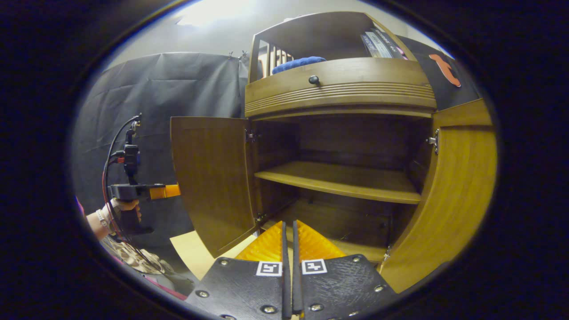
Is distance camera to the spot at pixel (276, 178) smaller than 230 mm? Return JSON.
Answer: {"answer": false}
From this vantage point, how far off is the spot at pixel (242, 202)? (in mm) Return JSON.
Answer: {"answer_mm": 470}
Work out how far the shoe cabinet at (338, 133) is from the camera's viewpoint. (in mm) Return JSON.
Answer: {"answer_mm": 545}
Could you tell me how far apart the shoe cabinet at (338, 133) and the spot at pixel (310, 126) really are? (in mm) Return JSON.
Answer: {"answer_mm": 135}
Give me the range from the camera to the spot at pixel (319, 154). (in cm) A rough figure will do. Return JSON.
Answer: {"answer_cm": 61}
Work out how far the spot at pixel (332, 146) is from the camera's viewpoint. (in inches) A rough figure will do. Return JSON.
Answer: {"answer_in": 22}
